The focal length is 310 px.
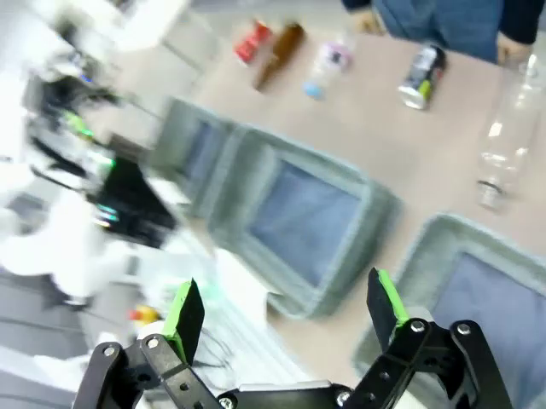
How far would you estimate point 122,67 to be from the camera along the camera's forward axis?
1701 mm

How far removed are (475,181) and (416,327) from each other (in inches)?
14.73

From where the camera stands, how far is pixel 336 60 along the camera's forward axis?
56.4cm

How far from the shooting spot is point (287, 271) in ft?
1.738

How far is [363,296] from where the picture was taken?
1.435 feet

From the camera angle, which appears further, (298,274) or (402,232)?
(298,274)

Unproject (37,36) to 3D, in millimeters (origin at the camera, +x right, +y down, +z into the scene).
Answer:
(-3441, -2550, 3041)

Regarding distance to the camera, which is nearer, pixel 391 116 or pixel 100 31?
pixel 391 116

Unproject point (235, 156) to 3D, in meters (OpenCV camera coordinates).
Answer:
(-0.069, -0.097, 0.552)

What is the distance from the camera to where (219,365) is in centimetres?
73.7

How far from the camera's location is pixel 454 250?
35.6 cm

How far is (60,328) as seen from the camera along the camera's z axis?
8.664 feet

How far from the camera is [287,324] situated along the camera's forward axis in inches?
19.85

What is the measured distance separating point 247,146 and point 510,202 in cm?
44.4

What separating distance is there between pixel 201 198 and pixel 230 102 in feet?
1.038

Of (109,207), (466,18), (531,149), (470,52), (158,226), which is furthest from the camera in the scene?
(158,226)

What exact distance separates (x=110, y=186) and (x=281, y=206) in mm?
1719

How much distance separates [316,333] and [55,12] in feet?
17.680

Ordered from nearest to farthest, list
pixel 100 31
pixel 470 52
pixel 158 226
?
pixel 470 52
pixel 158 226
pixel 100 31

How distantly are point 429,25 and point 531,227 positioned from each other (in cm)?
45.6

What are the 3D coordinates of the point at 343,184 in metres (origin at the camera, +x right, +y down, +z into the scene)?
(0.113, -0.042, 0.492)

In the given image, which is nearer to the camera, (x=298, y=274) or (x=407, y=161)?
(x=407, y=161)

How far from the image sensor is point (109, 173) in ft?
5.748
